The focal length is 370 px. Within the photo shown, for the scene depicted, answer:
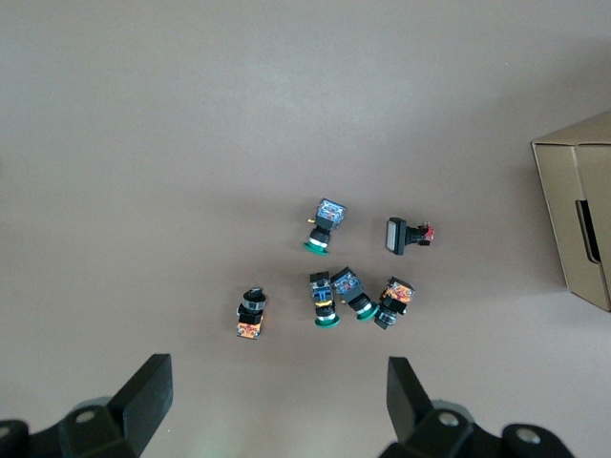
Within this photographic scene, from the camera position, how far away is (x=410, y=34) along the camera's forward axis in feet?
1.63

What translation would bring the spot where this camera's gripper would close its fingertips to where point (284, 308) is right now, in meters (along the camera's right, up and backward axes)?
(-0.026, -0.065, -0.424)

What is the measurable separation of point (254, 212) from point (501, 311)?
421 millimetres

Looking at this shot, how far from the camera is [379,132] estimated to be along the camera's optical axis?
0.53 m

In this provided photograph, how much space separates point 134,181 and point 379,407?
1.772 ft

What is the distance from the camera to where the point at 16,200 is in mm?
552

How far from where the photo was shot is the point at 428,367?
0.61m

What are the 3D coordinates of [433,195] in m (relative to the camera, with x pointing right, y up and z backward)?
(0.186, 0.052, -0.546)

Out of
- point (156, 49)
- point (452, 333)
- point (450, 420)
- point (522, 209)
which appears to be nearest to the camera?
point (450, 420)

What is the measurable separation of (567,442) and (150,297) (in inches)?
29.62

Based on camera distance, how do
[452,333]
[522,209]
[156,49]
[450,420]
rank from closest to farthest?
[450,420] → [156,49] → [522,209] → [452,333]

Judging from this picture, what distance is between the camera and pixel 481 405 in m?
0.62

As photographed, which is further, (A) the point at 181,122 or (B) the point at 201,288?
(B) the point at 201,288

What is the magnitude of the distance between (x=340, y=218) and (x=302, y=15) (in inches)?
11.03

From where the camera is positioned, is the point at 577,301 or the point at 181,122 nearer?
the point at 181,122

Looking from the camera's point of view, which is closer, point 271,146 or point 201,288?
point 271,146

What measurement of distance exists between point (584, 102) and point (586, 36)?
0.09 m

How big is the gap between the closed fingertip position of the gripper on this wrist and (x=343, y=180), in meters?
0.41

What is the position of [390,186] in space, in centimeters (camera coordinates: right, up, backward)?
(12.2, 6.5, -54.4)

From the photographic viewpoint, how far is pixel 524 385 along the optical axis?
2.020 feet

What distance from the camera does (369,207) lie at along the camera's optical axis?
55.1cm

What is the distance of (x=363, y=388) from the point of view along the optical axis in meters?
0.62

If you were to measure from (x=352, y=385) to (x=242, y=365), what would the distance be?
18.8 centimetres

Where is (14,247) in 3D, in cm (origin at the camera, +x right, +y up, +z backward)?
(-45.6, -2.7, -56.8)

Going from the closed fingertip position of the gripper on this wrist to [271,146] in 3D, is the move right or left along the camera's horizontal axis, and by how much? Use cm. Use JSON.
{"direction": "left", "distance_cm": 4.1}

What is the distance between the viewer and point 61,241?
566mm

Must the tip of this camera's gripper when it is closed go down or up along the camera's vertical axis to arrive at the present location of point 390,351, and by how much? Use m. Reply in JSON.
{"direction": "down", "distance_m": 0.139}
